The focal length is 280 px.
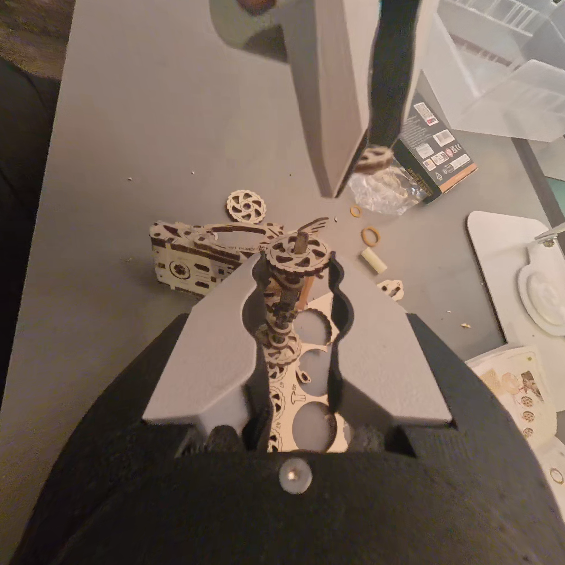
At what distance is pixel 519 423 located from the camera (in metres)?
0.23

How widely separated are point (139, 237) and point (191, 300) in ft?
0.18

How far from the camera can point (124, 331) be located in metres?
0.18

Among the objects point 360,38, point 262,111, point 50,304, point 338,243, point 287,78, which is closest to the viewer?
point 360,38

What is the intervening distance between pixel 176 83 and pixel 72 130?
0.10m

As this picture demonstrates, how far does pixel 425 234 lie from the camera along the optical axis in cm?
28.9

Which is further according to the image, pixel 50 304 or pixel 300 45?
pixel 50 304

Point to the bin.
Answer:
(516,62)

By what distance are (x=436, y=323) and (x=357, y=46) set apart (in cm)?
24.3

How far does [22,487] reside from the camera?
5.54 inches

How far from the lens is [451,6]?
15.84 inches

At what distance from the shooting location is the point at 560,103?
0.36 meters

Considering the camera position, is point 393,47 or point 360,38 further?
point 393,47

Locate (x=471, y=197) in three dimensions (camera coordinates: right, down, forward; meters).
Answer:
(0.240, -0.108, 0.337)

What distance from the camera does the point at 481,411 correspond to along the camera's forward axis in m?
0.06

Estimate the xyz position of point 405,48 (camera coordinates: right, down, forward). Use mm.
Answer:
(43, -82, 94)

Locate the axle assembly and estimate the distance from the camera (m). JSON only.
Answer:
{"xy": [284, 304], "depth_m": 0.156}

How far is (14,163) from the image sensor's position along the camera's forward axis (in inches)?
7.59

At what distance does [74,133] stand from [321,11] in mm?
217
